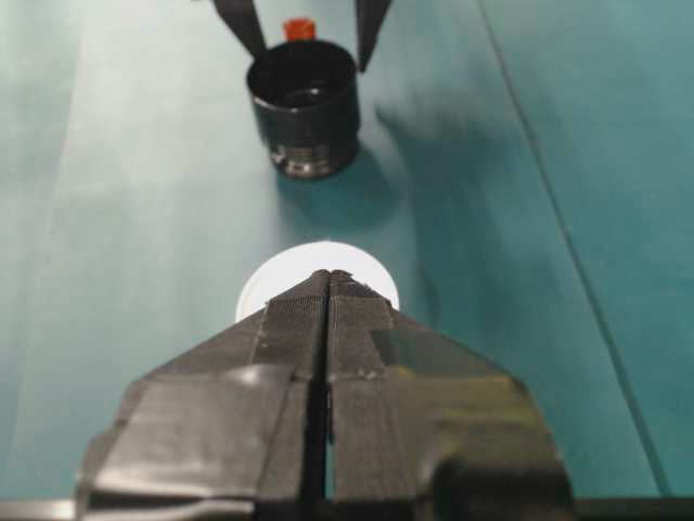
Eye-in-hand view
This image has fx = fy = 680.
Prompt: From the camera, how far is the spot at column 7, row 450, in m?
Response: 0.365 metres

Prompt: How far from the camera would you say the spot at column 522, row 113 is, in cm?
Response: 48.2 centimetres

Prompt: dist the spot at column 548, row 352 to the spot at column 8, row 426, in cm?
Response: 30.2 centimetres

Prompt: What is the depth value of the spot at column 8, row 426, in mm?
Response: 372 millimetres

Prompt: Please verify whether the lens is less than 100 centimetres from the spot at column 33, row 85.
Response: yes

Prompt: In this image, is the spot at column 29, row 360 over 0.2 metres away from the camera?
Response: yes

